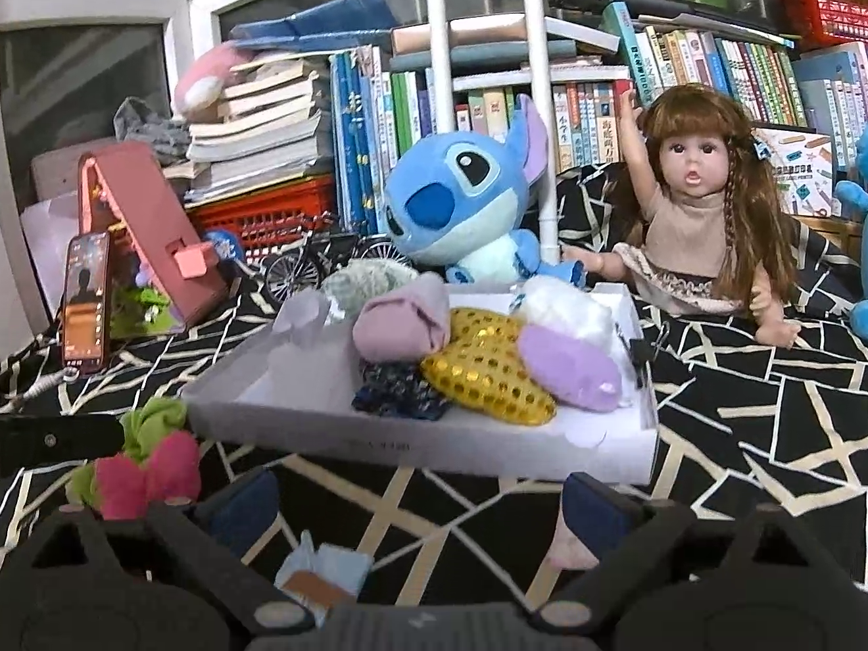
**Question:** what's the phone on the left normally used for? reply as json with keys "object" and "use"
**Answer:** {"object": "phone", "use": "making calls, messaging and using apps"}

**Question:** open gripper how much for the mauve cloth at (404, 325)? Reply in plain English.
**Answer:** Side to side, the width of the mauve cloth at (404, 325) is about 6.3 centimeters.

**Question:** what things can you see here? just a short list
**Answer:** doll, plush toys, books, phone, toy bicycle, open box

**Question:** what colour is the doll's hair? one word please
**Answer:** brown

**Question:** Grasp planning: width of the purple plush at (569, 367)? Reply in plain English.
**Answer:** The physical width of the purple plush at (569, 367) comes out to 3.8 centimeters.

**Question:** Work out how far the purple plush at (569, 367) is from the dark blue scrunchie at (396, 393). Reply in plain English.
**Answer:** The purple plush at (569, 367) and the dark blue scrunchie at (396, 393) sit about 10.4 centimeters from each other.

